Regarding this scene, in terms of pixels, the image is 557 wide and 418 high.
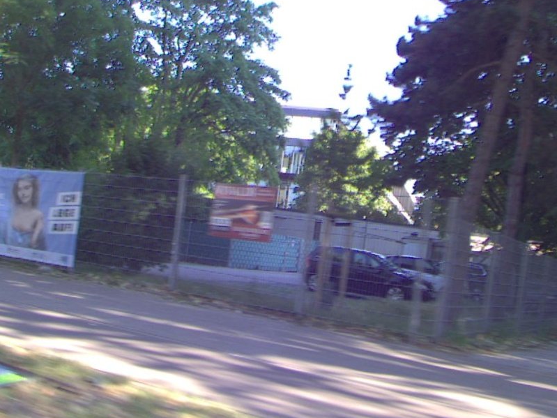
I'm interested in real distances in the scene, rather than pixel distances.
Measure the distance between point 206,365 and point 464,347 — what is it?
5019mm

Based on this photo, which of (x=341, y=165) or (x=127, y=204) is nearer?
(x=341, y=165)

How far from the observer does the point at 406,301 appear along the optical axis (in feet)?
60.6

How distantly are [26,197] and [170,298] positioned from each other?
4334 millimetres

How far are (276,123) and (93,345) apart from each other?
32569 millimetres

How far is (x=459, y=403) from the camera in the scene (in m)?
5.99

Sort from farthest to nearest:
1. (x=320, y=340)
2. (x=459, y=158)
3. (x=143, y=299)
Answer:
(x=459, y=158) → (x=143, y=299) → (x=320, y=340)

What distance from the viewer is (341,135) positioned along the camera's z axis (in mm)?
11933

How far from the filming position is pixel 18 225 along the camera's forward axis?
1372cm

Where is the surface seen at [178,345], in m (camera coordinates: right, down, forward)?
(-1.07, 1.39, 7.20)

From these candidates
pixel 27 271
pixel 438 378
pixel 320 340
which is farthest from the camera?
pixel 27 271

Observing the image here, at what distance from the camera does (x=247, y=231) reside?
35.8ft

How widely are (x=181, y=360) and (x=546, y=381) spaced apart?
4183mm

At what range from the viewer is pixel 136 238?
14340mm

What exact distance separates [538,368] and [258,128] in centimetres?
2423

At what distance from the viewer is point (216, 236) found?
11.2 metres

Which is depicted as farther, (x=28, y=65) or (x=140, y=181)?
(x=28, y=65)

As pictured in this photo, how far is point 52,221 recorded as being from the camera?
13186 millimetres

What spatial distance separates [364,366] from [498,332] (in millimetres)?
5878

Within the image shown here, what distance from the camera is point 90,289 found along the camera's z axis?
37.4ft

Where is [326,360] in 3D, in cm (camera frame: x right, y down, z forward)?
(51, 157, 730)

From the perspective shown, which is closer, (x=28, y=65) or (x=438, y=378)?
(x=438, y=378)

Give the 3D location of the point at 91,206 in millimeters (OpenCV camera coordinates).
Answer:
(-4559, -45, 16747)
